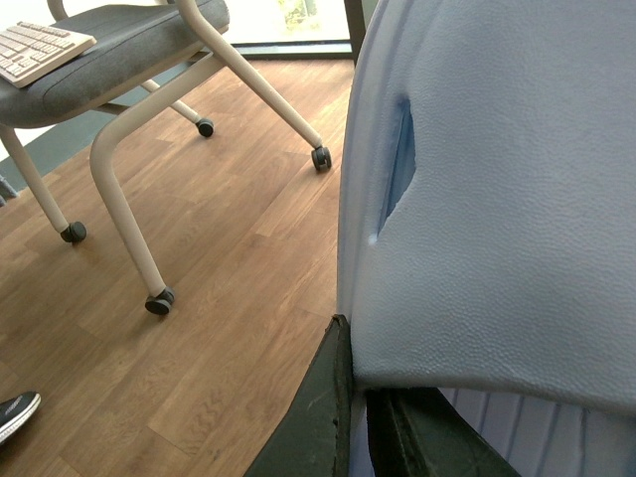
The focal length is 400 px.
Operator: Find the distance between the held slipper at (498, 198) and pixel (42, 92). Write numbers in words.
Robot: Seventy-one centimetres
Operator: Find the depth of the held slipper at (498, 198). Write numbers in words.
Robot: Six centimetres
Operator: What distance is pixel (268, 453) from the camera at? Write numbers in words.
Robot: Six centimetres
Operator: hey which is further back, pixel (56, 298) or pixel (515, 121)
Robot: Pixel (56, 298)
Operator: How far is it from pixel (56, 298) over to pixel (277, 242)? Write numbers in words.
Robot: Fifty-five centimetres
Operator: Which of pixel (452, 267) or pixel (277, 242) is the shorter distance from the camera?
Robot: Pixel (452, 267)
